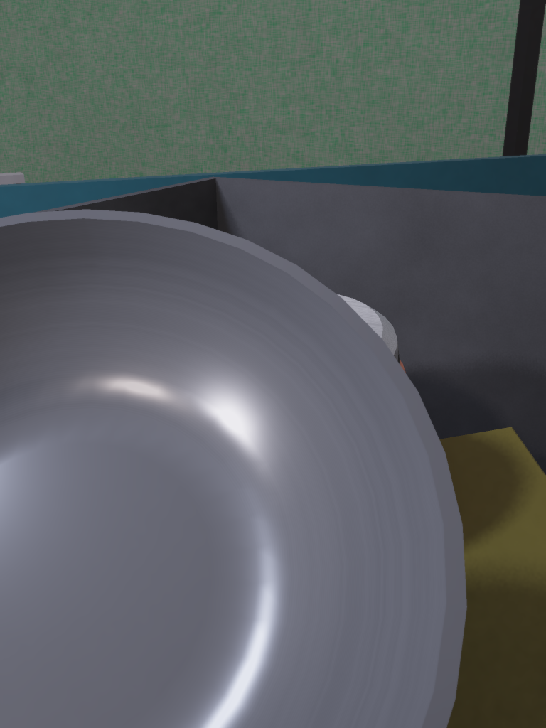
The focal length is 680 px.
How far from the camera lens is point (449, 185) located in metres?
0.94

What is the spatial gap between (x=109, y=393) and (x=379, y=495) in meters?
0.07

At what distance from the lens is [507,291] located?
0.34 metres

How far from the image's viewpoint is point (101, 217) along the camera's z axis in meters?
0.15

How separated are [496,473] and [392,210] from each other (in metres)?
0.15

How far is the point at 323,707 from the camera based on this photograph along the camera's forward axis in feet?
0.36

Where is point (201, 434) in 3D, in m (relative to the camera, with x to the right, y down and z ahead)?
(-0.016, 0.016, 0.154)

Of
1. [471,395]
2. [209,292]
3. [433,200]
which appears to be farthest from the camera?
[471,395]

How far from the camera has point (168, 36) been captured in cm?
368.1

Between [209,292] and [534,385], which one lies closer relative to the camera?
[209,292]

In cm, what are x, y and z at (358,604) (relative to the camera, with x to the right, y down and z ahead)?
(1.5, 4.2, 11.9)

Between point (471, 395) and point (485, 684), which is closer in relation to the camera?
point (485, 684)

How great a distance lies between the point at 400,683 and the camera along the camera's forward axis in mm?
102

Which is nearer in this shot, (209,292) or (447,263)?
(209,292)

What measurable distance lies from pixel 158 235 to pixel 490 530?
0.15 meters

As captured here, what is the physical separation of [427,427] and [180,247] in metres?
0.07

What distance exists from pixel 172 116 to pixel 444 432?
3796mm

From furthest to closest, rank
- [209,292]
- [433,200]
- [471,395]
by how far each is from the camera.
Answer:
[471,395] > [433,200] > [209,292]

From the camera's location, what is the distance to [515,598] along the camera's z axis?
0.625 feet

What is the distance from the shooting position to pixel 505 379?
0.35m

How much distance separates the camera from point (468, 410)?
1.213ft

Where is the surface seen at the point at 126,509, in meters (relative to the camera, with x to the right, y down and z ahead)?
(-0.031, 0.031, 0.145)

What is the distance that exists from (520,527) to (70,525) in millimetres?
148
